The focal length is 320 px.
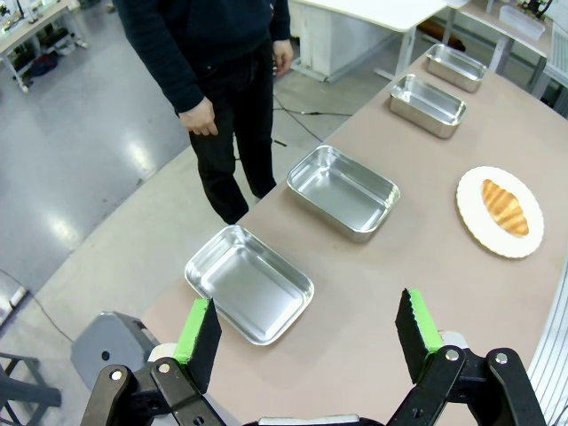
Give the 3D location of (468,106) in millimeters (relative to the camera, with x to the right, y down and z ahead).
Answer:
(504, -304, 749)

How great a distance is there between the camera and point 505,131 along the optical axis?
0.70 metres

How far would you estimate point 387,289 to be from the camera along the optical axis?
0.51 m

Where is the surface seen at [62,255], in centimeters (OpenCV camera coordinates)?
(-131.7, 22.2, 158.7)

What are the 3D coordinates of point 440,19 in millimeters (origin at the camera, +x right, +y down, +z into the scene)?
(1662, -2115, 2682)

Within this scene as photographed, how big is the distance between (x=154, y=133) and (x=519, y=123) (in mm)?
2065

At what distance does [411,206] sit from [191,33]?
616 mm

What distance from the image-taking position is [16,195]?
1847 millimetres

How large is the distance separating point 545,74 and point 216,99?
163.1cm

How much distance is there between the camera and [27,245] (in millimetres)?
1623

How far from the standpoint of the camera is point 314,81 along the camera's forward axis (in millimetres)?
2227

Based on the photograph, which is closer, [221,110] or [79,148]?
[221,110]

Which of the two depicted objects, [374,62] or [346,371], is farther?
[374,62]

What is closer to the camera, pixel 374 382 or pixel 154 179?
pixel 374 382

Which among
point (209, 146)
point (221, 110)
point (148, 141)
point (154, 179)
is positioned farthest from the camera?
point (148, 141)

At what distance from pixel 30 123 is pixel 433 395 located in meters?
3.46

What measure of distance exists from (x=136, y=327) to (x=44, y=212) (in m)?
1.39

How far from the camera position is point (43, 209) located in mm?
1766

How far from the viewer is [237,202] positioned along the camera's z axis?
1406mm

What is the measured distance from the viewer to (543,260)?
0.51 m

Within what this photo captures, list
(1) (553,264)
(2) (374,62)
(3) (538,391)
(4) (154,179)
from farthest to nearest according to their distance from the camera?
(2) (374,62)
(4) (154,179)
(1) (553,264)
(3) (538,391)

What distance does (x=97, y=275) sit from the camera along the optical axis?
1.52 m

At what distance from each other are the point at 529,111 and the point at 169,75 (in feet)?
3.36
